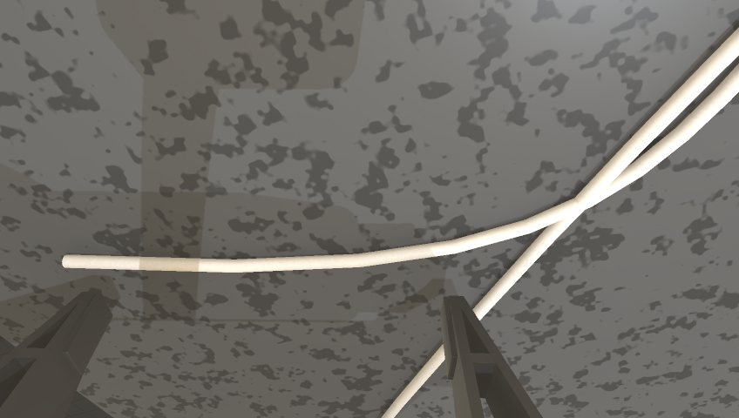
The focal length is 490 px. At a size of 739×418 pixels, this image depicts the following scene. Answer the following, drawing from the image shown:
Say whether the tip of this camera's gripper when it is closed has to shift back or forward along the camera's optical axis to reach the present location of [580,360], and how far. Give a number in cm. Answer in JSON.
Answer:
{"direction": "forward", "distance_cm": 3.1}

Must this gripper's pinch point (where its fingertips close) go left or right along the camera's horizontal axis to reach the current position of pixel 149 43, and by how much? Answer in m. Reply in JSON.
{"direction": "left", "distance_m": 0.018}

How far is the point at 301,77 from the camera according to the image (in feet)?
0.339

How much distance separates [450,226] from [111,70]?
3.44 inches

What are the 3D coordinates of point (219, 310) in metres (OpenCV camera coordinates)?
(-0.047, 0.032, 0.153)

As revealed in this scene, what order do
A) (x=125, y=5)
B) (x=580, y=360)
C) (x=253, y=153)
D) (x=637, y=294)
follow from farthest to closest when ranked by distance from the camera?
(x=580, y=360) → (x=637, y=294) → (x=253, y=153) → (x=125, y=5)

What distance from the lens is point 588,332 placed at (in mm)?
158

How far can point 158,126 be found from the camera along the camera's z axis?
0.111 metres

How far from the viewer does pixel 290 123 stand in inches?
4.35

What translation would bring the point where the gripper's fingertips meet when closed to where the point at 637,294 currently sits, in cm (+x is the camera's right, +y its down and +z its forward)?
(10.7, -0.1, 0.9)

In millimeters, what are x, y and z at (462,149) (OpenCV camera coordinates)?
(22, -14, 114)

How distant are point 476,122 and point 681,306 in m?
0.095

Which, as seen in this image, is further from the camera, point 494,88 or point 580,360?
point 580,360

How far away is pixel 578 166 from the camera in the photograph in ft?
0.384

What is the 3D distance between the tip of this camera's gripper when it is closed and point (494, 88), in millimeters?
82

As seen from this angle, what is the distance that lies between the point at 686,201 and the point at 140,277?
0.493ft

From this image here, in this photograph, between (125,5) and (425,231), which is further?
(425,231)

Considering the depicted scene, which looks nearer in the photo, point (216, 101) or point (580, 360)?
point (216, 101)

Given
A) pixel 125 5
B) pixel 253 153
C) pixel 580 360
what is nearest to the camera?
pixel 125 5

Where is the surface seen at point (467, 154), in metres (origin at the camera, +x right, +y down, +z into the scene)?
(0.023, -0.013, 0.115)

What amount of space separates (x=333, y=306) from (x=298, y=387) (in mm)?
49

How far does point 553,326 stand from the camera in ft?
0.513

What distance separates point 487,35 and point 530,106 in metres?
0.020

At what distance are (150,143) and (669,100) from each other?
0.380 ft

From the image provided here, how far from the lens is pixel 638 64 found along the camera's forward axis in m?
0.101

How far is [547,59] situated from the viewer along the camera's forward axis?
0.330 feet

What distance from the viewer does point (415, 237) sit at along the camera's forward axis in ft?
0.434
